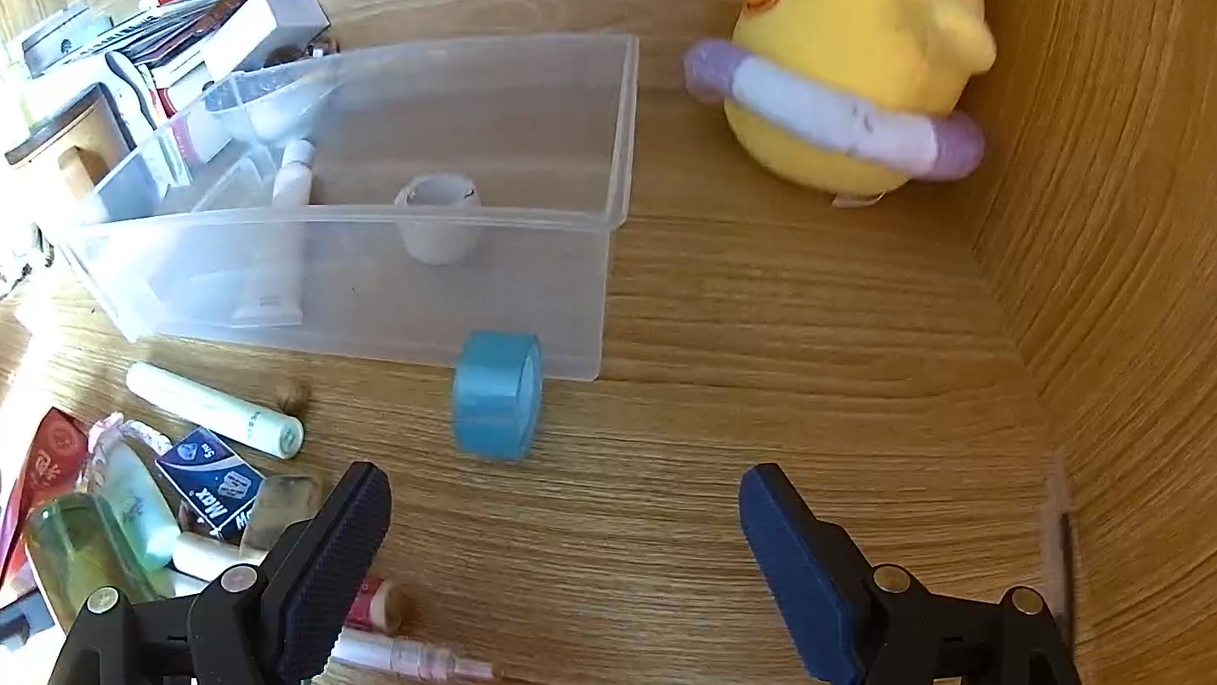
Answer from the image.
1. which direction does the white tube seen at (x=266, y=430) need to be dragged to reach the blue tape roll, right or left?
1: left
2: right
2
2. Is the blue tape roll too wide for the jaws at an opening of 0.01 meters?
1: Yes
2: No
1
